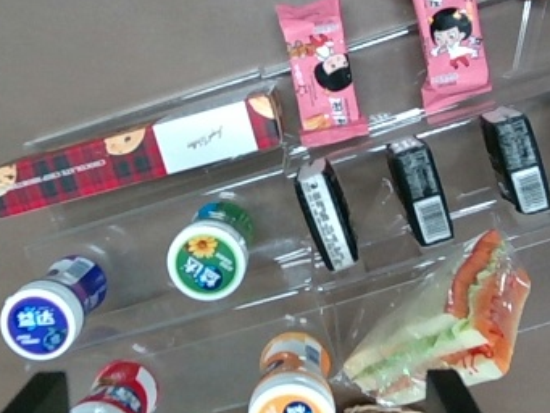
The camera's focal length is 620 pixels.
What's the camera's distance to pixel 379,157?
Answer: 56.5 centimetres
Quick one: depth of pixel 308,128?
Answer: 51.6 centimetres
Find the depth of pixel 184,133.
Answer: 47.5 centimetres
